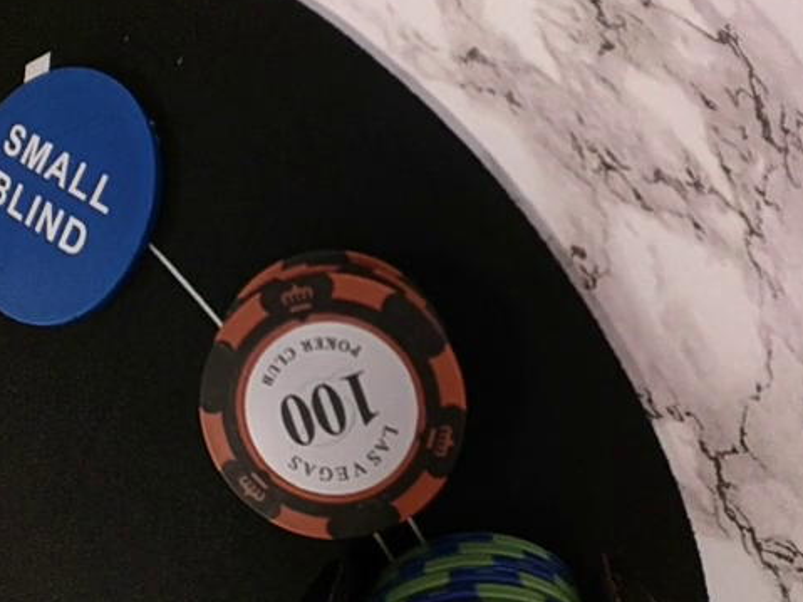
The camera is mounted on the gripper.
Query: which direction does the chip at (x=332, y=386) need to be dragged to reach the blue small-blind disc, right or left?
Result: left
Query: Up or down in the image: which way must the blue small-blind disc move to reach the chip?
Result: down
